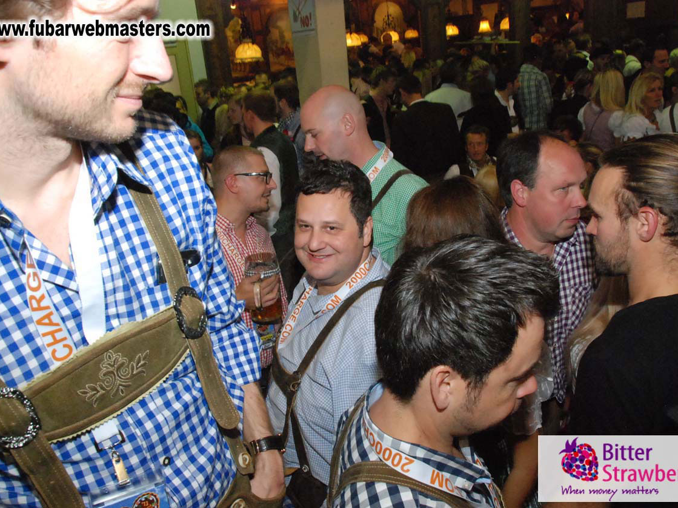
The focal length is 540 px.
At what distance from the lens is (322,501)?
6.84 ft

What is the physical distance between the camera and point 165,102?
214 inches

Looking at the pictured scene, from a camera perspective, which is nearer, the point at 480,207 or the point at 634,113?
the point at 480,207

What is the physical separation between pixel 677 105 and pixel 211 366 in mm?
6142

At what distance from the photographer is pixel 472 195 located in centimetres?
248

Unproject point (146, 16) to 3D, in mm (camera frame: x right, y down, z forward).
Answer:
(-406, -502, 1141)

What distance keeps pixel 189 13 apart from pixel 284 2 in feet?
26.9

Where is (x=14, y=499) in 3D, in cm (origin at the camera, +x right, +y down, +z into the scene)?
(-69, 52, 114)

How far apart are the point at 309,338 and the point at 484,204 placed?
101 cm

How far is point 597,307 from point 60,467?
2307mm

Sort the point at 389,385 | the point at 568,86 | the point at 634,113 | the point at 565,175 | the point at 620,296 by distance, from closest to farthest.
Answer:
the point at 389,385, the point at 620,296, the point at 565,175, the point at 634,113, the point at 568,86

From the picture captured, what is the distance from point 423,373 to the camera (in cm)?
135

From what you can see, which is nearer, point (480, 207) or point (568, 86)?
point (480, 207)

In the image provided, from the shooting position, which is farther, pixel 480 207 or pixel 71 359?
pixel 480 207

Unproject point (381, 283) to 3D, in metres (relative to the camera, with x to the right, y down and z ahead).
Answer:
(0.17, 0.12, 2.20)

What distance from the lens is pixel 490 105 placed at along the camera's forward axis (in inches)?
257

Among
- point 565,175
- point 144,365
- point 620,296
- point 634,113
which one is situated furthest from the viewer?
point 634,113

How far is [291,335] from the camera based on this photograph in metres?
2.36

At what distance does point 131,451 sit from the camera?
1.20m

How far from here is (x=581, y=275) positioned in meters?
2.92

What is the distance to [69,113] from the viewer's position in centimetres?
105

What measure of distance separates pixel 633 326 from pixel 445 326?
33.3 inches

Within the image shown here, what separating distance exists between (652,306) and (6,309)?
1855mm
